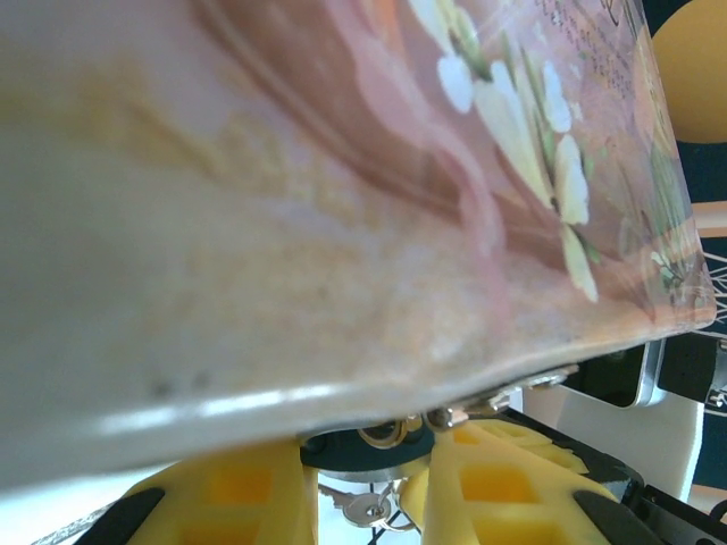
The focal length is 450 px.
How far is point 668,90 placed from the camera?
0.546m

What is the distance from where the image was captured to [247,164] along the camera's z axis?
0.062 meters

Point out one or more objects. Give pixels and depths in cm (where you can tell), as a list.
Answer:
- padlock [347, 453]: 7.5 cm
- ring [401, 432]
- pink illustrated tin [342, 170]: 7.2 cm

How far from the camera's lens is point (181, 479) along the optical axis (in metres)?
0.064

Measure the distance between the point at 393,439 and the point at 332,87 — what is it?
2.36 inches

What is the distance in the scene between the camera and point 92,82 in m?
0.051

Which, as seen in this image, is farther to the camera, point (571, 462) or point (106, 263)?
point (571, 462)

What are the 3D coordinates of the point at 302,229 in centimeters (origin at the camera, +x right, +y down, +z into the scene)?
(-0.9, -0.7, 6.6)

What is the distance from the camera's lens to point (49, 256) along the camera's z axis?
4.7 cm

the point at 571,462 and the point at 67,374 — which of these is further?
the point at 571,462

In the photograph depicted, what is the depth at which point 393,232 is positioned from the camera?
0.253 ft

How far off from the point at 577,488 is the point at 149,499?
0.061m

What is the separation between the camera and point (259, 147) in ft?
0.209

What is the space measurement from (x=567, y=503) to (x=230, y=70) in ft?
0.248

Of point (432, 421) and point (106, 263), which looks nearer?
point (106, 263)

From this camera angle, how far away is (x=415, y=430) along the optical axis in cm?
8.2

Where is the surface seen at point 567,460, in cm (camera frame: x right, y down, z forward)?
(6.5, 5.9, 14.1)
